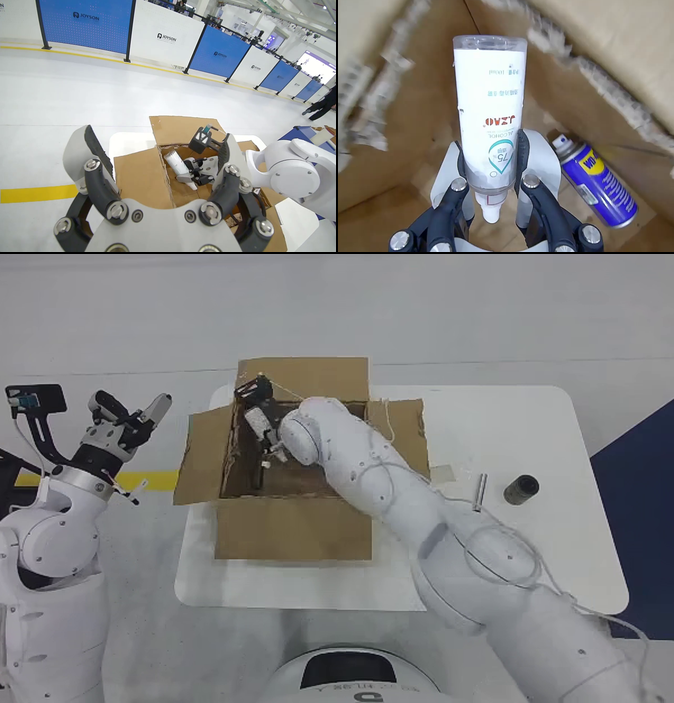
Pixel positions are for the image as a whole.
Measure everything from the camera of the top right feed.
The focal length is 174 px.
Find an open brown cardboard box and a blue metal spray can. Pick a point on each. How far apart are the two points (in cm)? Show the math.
Open brown cardboard box: pixel (613, 27), depth ≈ 6.3 cm
Blue metal spray can: pixel (595, 185), depth ≈ 18.0 cm
Gap in the image plane ≈ 10.5 cm
Depth gap = 18.0 - 6.3 = 11.7 cm
Straight-line distance = sqrt(gap in the image plane^2 + depth gap^2) = sqrt(10.5^2 + 11.7^2) = 15.7 cm
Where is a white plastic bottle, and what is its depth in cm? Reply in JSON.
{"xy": [488, 98], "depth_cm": 9.0}
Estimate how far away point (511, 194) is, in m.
0.24
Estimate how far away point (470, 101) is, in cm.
9.2
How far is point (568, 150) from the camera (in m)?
0.18
